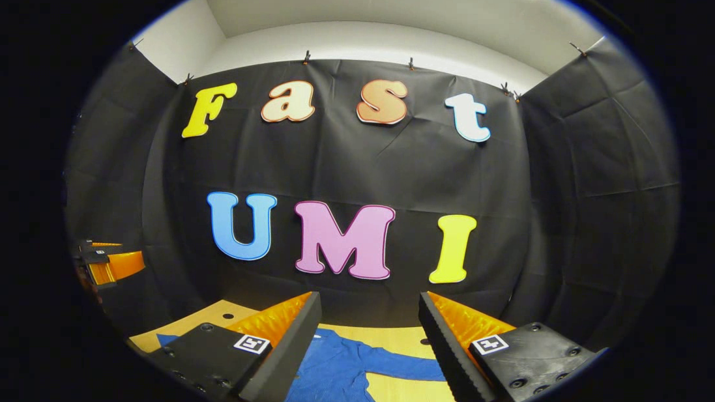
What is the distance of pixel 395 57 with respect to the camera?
28.90 inches

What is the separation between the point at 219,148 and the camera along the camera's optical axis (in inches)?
28.27

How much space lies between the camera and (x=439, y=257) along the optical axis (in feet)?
2.29

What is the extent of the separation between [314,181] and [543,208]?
96.5cm

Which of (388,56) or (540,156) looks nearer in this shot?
(540,156)

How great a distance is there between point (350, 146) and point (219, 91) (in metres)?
0.75

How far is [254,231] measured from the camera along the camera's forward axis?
0.73 meters

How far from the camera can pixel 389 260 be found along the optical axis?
70.8 centimetres

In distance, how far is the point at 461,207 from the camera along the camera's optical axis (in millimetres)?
690

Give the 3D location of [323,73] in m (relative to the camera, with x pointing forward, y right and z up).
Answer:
(0.707, -0.146, 0.596)

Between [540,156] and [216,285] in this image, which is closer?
[540,156]

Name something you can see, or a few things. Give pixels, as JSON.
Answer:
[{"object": "blue buttoned garment", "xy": [337, 378]}]

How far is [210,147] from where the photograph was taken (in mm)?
717

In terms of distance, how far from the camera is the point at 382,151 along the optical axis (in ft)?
2.28

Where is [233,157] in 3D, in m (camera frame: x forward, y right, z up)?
(0.719, -0.504, 0.196)

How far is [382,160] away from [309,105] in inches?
14.82

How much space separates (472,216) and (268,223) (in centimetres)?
76.3
